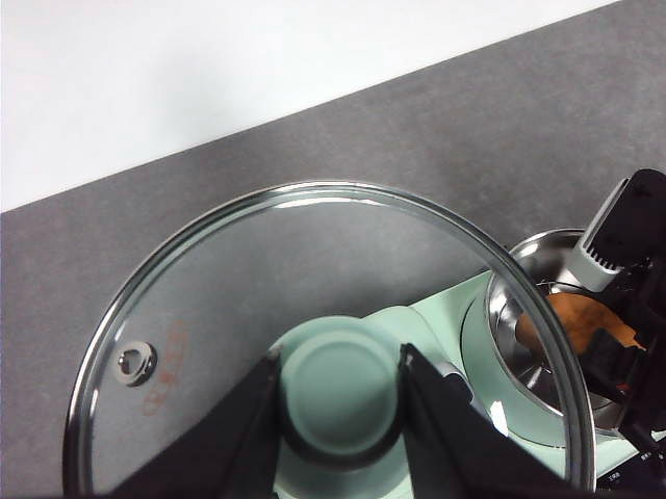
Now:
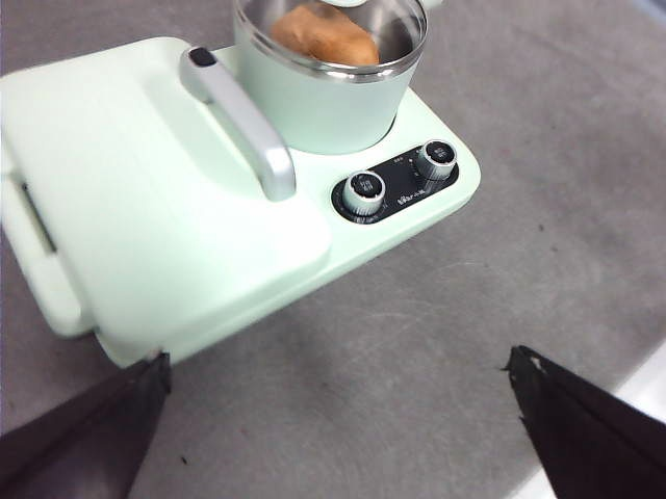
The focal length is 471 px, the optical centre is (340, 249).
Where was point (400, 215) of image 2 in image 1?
out of view
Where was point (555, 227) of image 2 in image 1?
out of view
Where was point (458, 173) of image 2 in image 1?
out of view
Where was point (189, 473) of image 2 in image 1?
out of view
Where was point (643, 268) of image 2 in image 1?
out of view
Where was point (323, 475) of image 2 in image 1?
out of view
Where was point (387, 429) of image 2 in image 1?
out of view
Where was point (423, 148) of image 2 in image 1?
out of view
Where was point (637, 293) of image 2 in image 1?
out of view
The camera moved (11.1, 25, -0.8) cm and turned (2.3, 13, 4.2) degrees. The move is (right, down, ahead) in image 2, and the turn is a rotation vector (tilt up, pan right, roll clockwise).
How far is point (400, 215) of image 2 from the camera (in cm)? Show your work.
In image 1: out of view, so can't triangulate
Depth by eye ≈ 39.8 cm
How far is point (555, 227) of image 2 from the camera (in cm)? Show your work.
In image 1: out of view, so can't triangulate
Depth by eye ≈ 50.3 cm
